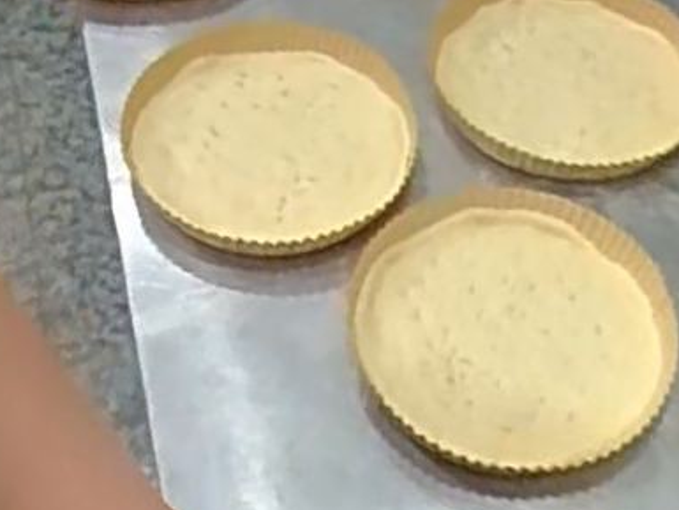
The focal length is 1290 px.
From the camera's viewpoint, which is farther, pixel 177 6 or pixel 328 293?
pixel 177 6

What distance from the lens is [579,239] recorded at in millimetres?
632

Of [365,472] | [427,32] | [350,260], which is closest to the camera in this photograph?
[365,472]

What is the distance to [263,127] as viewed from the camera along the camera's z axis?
2.240ft

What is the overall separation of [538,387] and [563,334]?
0.106ft

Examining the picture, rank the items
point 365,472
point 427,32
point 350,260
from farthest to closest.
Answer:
point 427,32
point 350,260
point 365,472

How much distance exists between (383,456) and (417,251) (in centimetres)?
10.7

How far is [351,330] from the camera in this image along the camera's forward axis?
23.88 inches

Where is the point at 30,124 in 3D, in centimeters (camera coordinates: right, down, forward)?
(-43.2, -18.4, 183.1)

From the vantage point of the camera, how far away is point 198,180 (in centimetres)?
65.9

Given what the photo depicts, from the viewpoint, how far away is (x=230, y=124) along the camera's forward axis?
0.69m

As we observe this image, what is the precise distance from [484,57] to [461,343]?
0.19 m

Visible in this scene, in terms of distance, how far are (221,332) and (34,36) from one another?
1386mm

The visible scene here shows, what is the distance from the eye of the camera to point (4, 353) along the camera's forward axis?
1.254 feet

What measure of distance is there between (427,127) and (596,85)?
0.10 meters

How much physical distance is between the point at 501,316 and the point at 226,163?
165mm

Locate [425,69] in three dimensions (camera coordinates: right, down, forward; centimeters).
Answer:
(4.9, -10.4, 72.3)

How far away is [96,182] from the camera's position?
5.733 feet

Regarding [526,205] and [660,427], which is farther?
[526,205]

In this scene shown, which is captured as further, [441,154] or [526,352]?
[441,154]

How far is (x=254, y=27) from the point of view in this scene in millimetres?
718

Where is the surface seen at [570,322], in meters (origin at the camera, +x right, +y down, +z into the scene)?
(0.109, 0.032, 0.610)

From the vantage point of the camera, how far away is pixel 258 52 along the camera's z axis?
0.71 m
